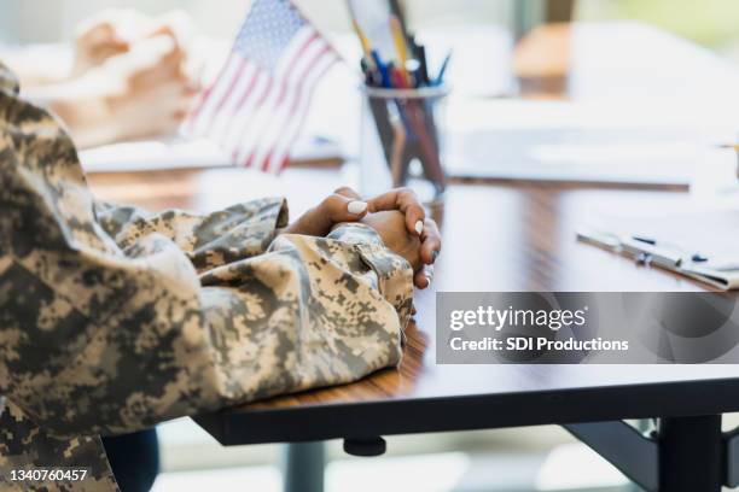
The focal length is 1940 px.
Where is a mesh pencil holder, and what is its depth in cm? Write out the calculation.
Position in the image: (403, 141)
Edge pixels: (402, 89), (405, 186)
Span in the image = √((405 - 402)² + (186 - 89)²) = 97 px
Real span ≈ 9.3 cm
Distance = focal length × real span / span in the image = 1940 × 9.3 / 97 = 186.0 cm
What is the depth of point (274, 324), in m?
1.36
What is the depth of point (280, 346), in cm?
135.7
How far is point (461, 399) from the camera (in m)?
1.37
